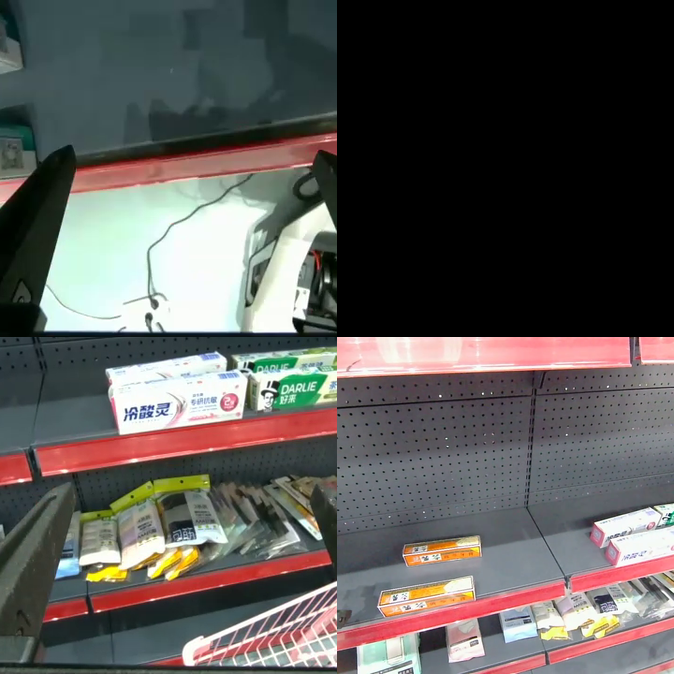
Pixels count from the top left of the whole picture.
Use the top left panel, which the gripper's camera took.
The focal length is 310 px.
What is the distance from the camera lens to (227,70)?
0.19 m

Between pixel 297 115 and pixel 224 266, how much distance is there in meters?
1.03

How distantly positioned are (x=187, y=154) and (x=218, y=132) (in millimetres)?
26

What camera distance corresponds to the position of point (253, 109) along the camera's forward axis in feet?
0.62

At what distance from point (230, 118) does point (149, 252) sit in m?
1.04

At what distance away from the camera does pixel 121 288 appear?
3.993ft

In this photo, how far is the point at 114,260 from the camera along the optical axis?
3.925 feet

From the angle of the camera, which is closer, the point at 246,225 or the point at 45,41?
the point at 45,41

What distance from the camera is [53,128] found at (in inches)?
8.77

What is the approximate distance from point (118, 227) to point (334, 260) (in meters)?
0.73

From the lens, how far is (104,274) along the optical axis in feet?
4.00

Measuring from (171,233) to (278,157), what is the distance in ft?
3.20

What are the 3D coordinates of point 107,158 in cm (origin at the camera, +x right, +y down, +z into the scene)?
(-4.2, -0.7, 21.8)

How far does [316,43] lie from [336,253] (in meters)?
0.81

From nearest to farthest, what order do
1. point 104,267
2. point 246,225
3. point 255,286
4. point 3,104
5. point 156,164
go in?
point 156,164
point 3,104
point 255,286
point 246,225
point 104,267

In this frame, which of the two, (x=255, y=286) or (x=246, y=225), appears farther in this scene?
(x=246, y=225)

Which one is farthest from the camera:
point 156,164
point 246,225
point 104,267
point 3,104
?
point 104,267

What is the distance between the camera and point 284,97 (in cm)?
18.5

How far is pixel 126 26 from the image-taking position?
20.3 cm

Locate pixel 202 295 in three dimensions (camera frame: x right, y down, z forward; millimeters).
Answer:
(134, 489, 1166)

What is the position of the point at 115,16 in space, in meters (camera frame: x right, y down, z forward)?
(-0.035, -0.101, 0.205)

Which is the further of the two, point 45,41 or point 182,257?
point 182,257

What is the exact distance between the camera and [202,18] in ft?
0.62
